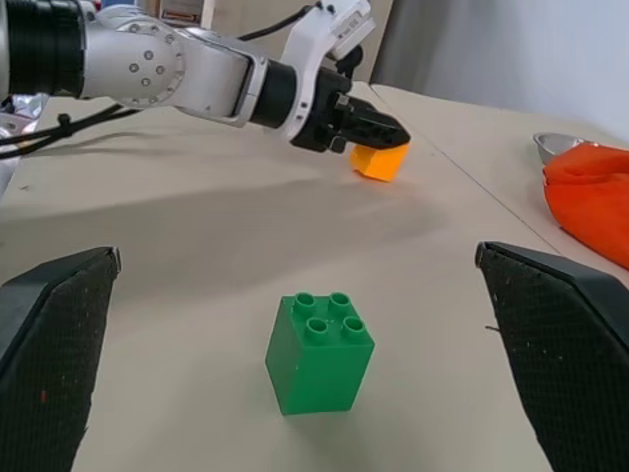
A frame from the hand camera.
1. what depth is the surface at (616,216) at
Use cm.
Estimated at 45.2 centimetres.
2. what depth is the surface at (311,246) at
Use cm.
Estimated at 35.0 centimetres.
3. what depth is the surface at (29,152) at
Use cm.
Estimated at 36.1 centimetres.
